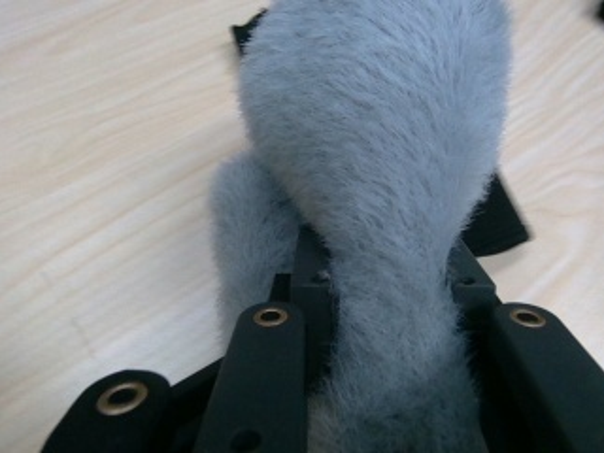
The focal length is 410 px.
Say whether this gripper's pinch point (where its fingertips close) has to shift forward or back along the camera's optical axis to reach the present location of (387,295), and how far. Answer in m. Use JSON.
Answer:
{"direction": "back", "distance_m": 0.034}

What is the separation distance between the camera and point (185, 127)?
216mm

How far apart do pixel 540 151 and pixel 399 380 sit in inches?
7.63

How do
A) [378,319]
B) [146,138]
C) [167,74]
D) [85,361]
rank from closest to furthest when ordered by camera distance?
[378,319] → [85,361] → [146,138] → [167,74]

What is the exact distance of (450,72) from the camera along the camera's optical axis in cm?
8.0

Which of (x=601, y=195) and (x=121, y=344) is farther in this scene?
(x=601, y=195)

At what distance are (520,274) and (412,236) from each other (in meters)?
0.129

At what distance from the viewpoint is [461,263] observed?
3.49 inches

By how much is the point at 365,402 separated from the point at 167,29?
249 millimetres

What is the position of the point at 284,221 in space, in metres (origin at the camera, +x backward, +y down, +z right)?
(-0.120, -0.001, -0.005)

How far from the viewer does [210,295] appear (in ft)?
0.570

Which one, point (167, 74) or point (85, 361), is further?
point (167, 74)

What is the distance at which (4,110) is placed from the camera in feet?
0.716

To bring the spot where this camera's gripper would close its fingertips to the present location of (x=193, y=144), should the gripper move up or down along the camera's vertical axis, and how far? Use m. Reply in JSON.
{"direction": "up", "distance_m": 0.049}

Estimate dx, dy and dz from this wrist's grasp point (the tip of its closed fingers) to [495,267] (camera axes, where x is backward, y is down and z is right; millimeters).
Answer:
(-69, 11, 69)

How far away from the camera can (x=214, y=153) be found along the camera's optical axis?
0.208m

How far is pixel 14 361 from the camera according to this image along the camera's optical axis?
0.162m

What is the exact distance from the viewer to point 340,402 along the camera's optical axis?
78 millimetres

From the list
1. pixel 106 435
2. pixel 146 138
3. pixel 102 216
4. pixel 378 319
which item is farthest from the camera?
pixel 146 138

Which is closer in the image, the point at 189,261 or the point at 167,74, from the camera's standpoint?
the point at 189,261

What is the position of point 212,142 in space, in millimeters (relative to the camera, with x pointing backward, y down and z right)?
(-211, -42, -45)

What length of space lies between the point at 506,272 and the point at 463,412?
0.416 feet

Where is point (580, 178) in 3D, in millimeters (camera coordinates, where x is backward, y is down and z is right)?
(-206, -26, 149)

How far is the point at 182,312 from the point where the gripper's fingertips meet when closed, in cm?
9.4

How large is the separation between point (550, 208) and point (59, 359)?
0.746 feet

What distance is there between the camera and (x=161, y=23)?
25.3 centimetres

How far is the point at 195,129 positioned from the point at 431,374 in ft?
0.589
